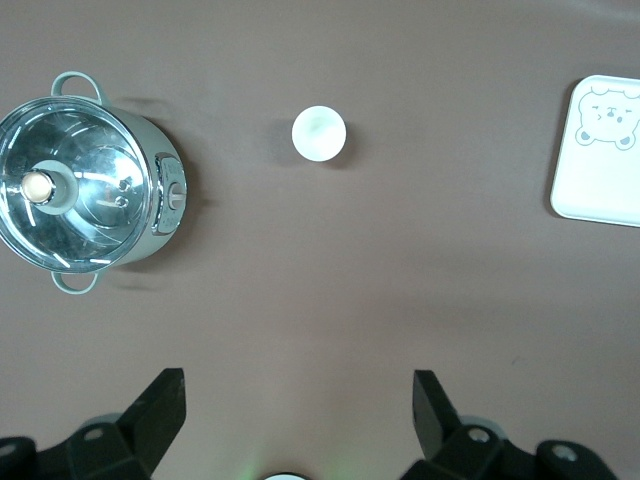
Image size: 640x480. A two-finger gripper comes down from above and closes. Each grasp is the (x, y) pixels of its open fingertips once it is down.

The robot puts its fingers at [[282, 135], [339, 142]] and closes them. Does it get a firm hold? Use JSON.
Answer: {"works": false, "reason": "finger_hits_object"}

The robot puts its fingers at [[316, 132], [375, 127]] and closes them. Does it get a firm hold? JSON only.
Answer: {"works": false, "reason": "slips"}

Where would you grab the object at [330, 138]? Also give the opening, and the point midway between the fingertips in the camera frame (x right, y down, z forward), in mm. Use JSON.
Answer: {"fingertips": [[292, 148], [347, 125]], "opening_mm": 90, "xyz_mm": [-5, -163, 589]}

